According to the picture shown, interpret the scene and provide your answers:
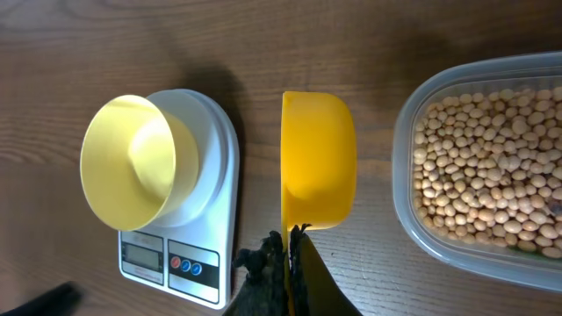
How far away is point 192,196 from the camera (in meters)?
0.269

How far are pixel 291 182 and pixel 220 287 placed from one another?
0.225 meters

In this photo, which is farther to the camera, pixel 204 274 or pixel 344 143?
pixel 204 274

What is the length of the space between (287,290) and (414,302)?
0.696ft

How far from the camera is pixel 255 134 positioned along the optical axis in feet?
0.957

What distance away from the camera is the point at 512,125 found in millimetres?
166

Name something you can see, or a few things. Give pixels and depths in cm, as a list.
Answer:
- bright-yellow scoop (318, 158): 10.1 cm

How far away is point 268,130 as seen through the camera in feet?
0.940

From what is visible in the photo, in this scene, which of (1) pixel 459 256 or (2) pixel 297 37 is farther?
(2) pixel 297 37

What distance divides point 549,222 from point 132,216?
0.304 meters

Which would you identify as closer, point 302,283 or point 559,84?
point 302,283

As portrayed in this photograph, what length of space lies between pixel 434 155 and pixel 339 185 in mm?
111

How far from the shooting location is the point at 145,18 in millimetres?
366

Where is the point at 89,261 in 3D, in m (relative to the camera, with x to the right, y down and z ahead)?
(-0.257, 0.143, 0.384)

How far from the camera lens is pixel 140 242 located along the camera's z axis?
32.1 centimetres

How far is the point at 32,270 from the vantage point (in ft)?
1.420

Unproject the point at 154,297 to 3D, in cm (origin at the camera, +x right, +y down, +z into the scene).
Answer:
(-14.7, 16.7, 33.5)

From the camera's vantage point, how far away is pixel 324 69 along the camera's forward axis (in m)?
0.267
